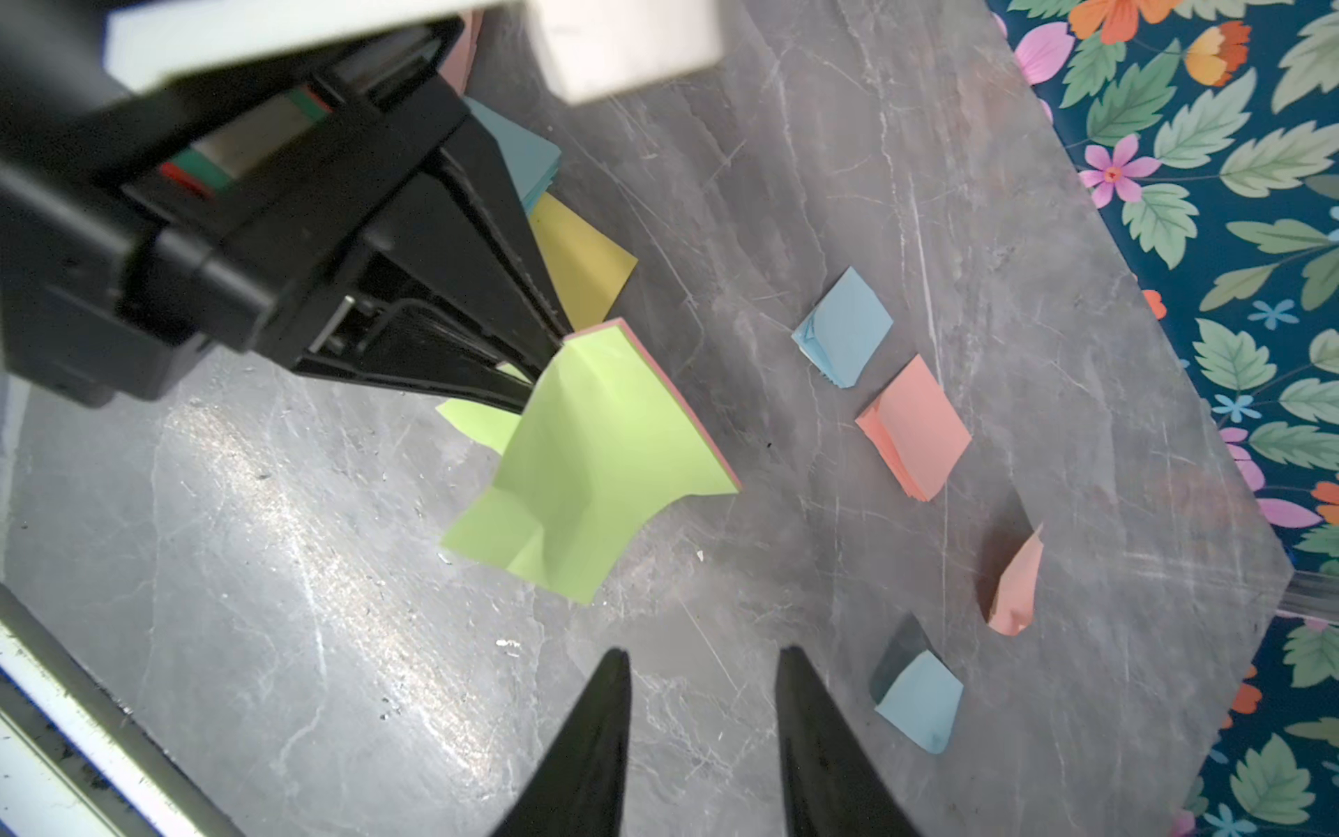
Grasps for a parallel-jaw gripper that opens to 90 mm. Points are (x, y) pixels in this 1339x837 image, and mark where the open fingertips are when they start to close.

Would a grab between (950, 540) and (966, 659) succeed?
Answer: No

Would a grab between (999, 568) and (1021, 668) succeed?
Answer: No

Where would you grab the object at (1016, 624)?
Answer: [[1001, 531], [1022, 642]]

